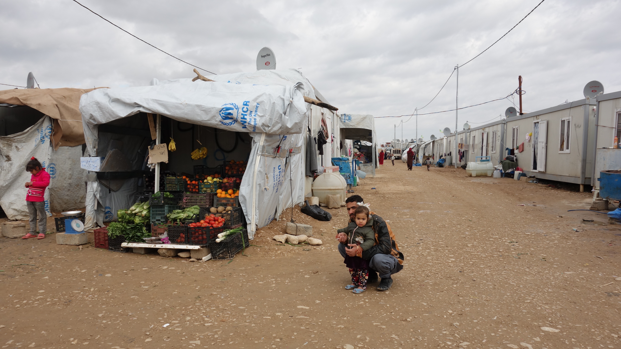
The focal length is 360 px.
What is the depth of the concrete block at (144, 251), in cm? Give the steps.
Edges: (132, 250), (153, 250)
Real span ~ 34.6 cm
Span in the image = 153 - 132 = 21 px
Distance = focal length * real span / span in the image = 360 * 34.6 / 21 = 593.1 cm
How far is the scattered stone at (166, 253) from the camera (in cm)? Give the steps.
Edges: (157, 251), (178, 252)
Real span ~ 34.8 cm
Span in the image = sqrt((178 - 157)**2 + (252 - 251)**2) = 21 px
Distance = focal length * real span / span in the image = 360 * 34.8 / 21 = 596.6 cm
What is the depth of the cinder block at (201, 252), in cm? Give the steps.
Edges: (190, 255), (210, 251)
Real span ~ 32.6 cm
Span in the image = sqrt((210 - 190)**2 + (255 - 251)**2) = 20 px
Distance = focal length * real span / span in the image = 360 * 32.6 / 20 = 586.8 cm
